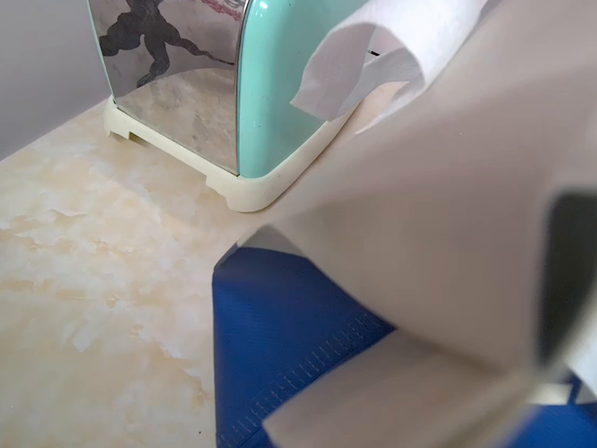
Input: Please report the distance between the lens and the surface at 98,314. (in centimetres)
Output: 26.4 cm.
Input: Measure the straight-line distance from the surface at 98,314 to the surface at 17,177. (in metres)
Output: 0.145 m.
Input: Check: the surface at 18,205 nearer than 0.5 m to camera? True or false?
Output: True.
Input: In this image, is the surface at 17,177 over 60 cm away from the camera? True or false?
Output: False.
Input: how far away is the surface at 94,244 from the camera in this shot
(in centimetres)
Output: 29.3 cm.
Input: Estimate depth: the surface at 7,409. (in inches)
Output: 9.0 in.
